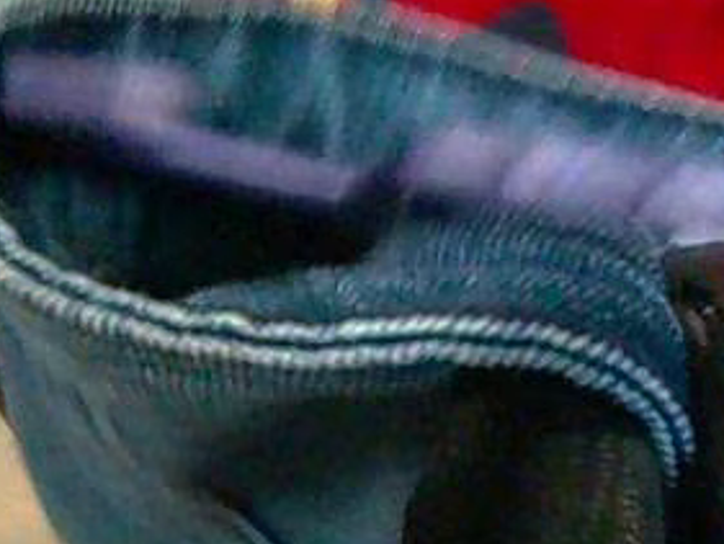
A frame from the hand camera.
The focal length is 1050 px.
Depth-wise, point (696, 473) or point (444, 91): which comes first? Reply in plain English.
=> Going with point (696, 473).
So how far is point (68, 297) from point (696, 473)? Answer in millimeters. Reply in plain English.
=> 45 millimeters or so.
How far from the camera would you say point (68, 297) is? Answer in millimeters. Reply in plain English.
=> Looks like 79 millimeters.
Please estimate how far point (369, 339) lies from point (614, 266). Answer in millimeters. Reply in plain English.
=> Estimated: 17 millimeters.
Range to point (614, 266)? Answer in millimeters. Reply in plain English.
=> Maybe 71 millimeters.
